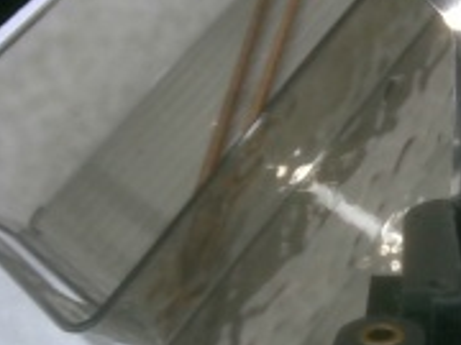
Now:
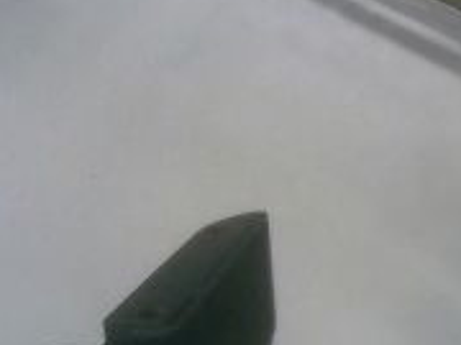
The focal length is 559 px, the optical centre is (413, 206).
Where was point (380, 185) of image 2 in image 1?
out of view
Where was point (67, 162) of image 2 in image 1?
out of view
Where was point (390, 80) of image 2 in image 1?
out of view
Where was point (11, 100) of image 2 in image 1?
out of view
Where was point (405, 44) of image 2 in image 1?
out of view
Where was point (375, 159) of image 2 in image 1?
out of view
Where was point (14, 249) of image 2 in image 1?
out of view
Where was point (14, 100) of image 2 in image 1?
out of view
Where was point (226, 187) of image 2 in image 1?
out of view
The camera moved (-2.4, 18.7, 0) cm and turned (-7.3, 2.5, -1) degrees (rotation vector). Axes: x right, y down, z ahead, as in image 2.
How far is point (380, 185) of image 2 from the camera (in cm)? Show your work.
Same point in image 1: out of view, so can't triangulate
Estimated depth ≈ 19.9 cm
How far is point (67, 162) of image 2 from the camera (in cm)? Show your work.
Same point in image 1: out of view, so can't triangulate
Estimated depth ≈ 22.3 cm
